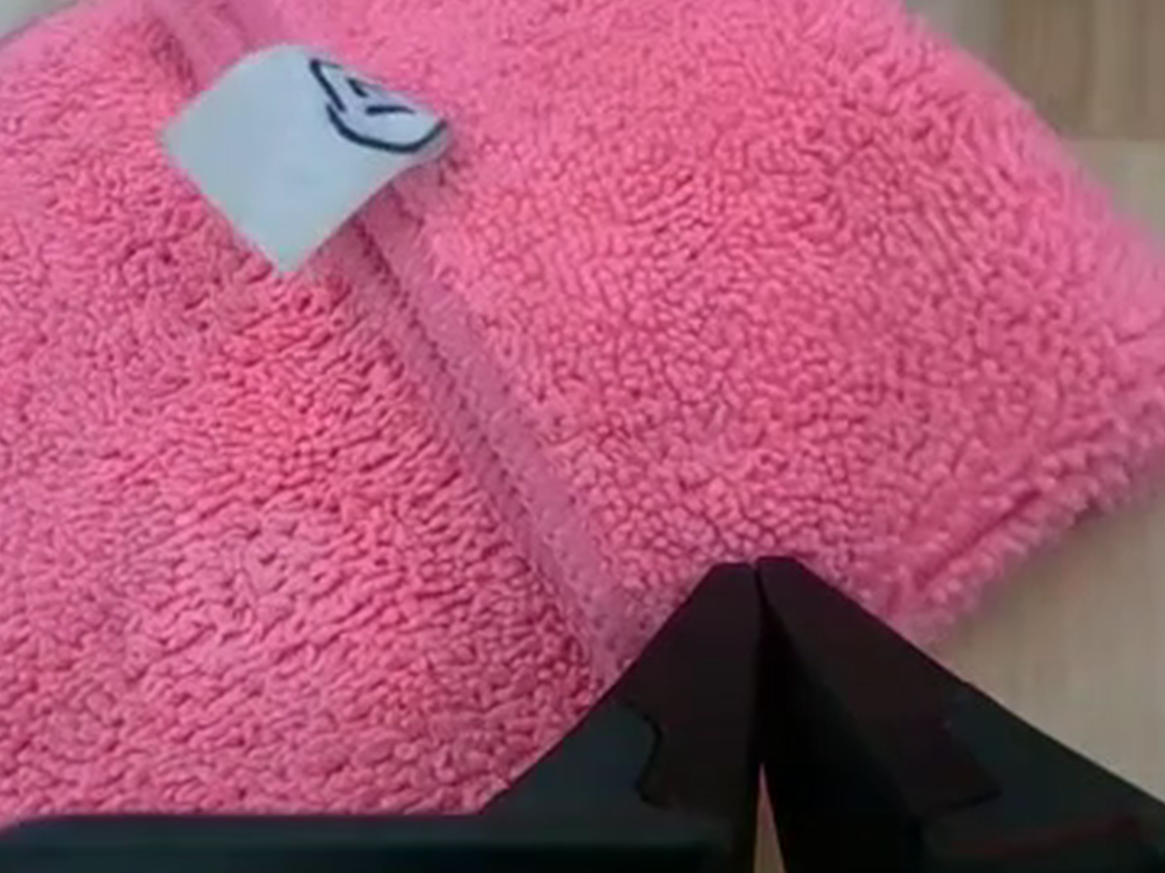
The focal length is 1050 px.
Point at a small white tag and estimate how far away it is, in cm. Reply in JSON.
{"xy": [292, 140], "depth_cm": 13.3}
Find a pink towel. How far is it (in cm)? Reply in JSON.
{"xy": [817, 337], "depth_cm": 11.6}
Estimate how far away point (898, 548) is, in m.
0.106
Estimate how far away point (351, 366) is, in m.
0.131
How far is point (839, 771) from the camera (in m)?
0.073
